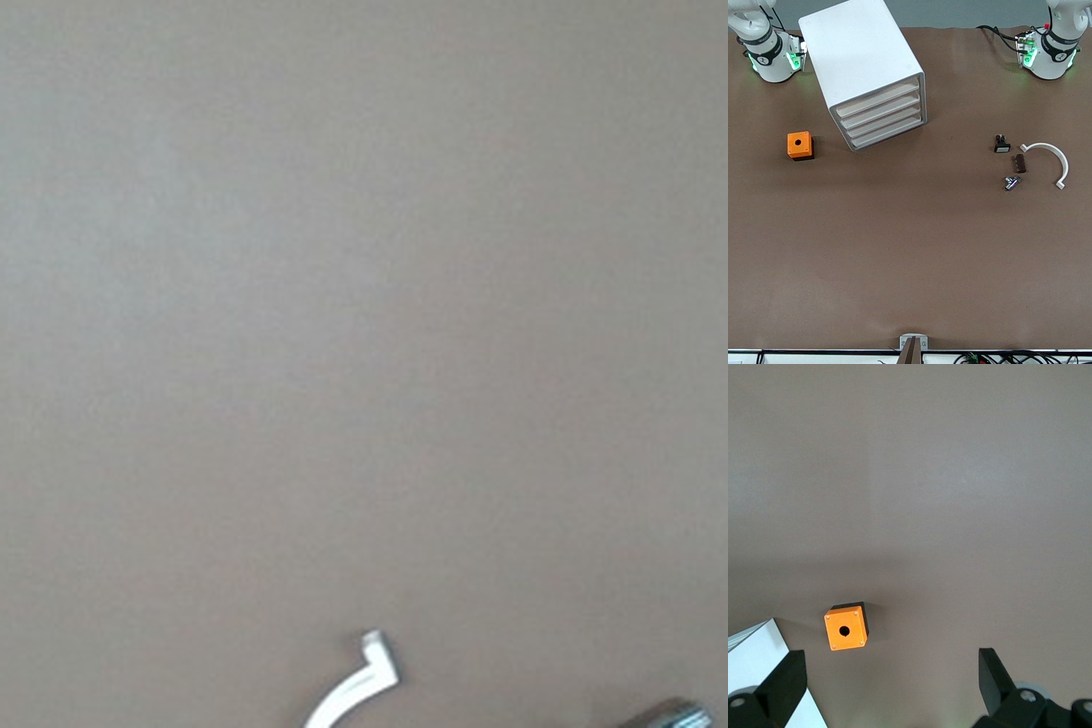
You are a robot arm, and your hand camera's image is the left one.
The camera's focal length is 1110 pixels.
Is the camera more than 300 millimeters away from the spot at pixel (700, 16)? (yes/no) yes
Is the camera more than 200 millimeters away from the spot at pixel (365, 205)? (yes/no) yes
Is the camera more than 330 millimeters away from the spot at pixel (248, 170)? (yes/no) yes
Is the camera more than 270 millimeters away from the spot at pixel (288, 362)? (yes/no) yes
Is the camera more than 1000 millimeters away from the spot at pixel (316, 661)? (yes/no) no
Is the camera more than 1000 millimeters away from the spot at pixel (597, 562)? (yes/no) no
